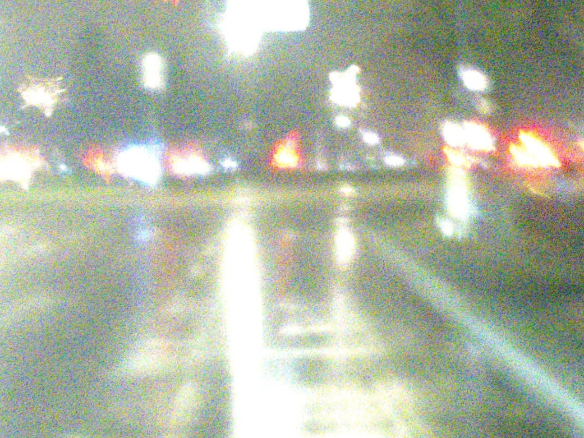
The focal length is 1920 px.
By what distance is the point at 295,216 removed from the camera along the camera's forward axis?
54.1 metres

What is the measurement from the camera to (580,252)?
1171 inches

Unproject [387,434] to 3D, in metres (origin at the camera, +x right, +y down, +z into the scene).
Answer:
(2.70, 6.02, 54.10)

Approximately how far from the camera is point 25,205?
179 ft

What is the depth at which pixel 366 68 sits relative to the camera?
2119 inches

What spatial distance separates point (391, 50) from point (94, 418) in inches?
1656

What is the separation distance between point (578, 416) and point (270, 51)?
42.5 metres

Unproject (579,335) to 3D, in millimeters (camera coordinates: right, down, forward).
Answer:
(2432, 978, 16296)

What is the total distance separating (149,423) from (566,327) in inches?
241

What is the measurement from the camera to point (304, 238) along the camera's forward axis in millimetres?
54047

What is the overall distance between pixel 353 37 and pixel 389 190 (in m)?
4.36

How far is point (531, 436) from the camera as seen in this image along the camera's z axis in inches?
454

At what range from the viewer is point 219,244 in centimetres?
5415

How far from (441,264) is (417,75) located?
2606 cm

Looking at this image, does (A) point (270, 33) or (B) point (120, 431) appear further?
(A) point (270, 33)

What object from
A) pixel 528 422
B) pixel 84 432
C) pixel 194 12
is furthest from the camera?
pixel 194 12

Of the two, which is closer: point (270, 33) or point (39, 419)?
point (39, 419)

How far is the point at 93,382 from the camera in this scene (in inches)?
551

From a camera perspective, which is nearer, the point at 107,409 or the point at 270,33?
the point at 107,409

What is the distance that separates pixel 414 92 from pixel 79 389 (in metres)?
40.5

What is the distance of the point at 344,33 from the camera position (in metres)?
53.8

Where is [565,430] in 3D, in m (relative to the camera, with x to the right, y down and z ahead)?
(1.65, 1.27, 11.60)

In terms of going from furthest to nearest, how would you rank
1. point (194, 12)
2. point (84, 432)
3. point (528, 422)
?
point (194, 12)
point (528, 422)
point (84, 432)
